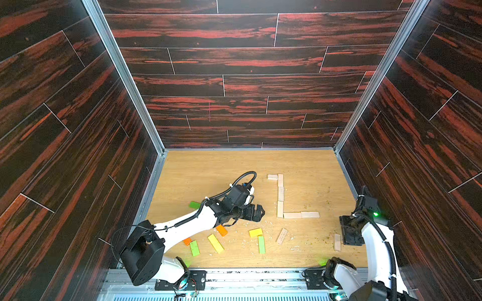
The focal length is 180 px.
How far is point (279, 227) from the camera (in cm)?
89.0
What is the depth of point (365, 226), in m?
0.54
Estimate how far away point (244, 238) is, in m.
0.86
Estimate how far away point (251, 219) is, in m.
0.71
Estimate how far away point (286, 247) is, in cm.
83.4
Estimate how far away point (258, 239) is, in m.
0.85
